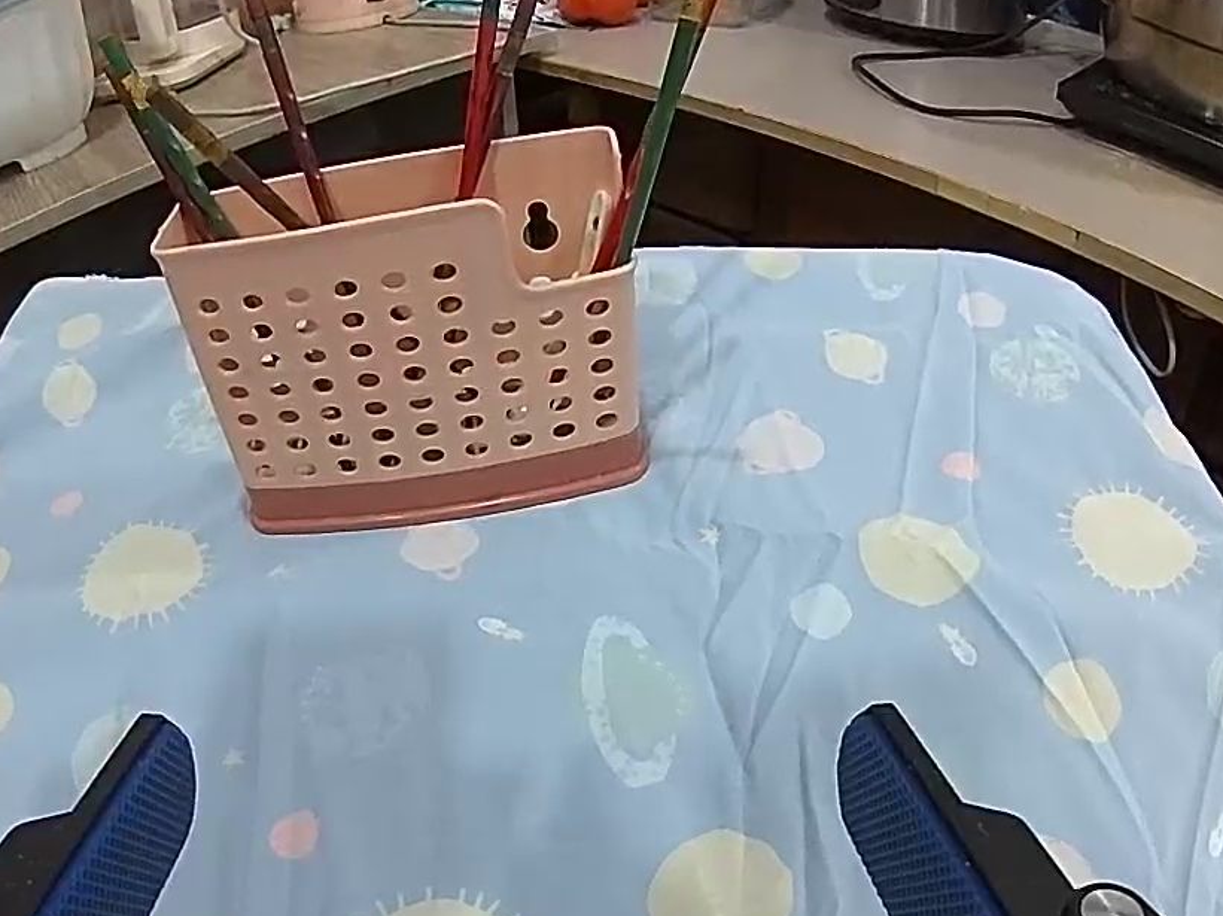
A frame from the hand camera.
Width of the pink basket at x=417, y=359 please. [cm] 17.8 cm
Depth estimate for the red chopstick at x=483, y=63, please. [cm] 33.4 cm
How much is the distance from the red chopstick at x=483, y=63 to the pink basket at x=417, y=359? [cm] 12.1 cm
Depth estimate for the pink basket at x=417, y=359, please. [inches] 14.2 in
